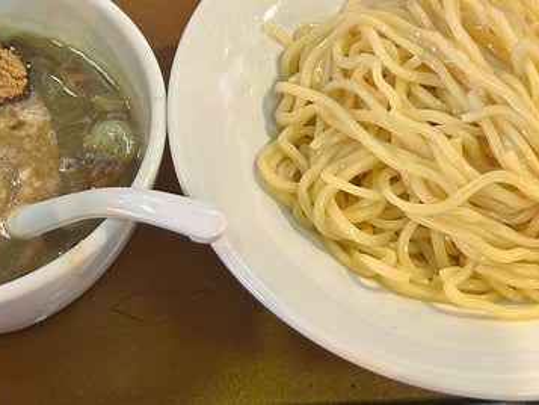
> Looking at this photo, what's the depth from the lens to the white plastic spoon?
40.1 centimetres
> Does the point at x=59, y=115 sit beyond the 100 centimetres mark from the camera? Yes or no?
No
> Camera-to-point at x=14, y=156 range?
46.3 centimetres
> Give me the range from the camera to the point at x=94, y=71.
49.5 centimetres
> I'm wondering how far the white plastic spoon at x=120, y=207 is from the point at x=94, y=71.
11.7 centimetres
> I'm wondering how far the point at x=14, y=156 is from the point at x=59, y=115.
3.2 centimetres
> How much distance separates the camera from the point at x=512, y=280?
47.8 centimetres
